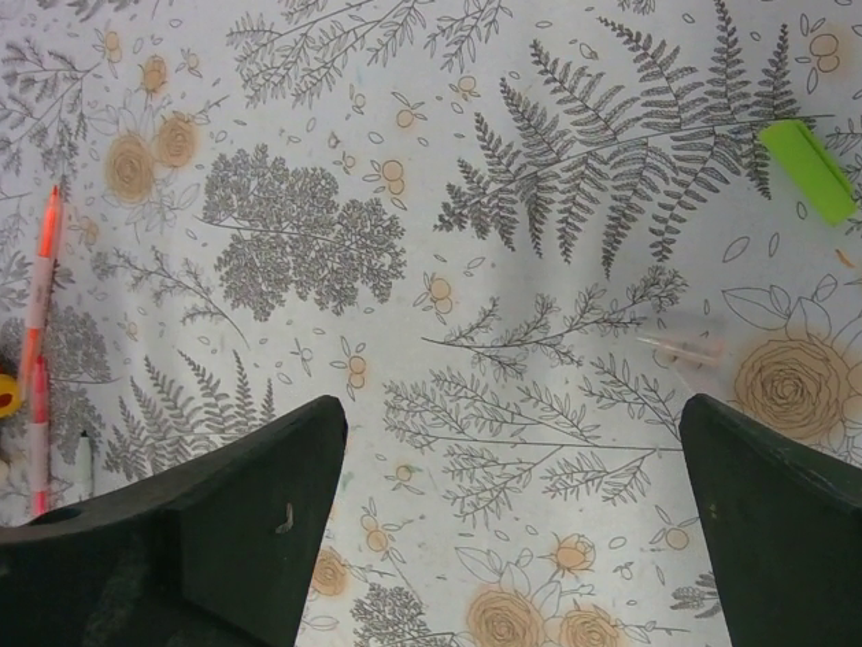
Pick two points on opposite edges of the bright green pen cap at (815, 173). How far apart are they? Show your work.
Physical span ≈ 4.1 cm
Edges: (775, 123), (848, 215)
Span in pixels = √((848 - 775)² + (215 - 123)²) = 117 px
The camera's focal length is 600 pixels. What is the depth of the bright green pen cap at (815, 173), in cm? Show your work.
Distance = focal length · physical span / span in pixels = 600 · 4.1 / 117 = 21.0 cm
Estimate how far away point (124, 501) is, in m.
0.083
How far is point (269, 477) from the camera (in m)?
0.105
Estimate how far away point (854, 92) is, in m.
0.206
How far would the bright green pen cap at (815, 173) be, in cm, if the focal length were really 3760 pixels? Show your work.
Distance = focal length · physical span / span in pixels = 3760 · 4.1 / 117 = 131.8 cm
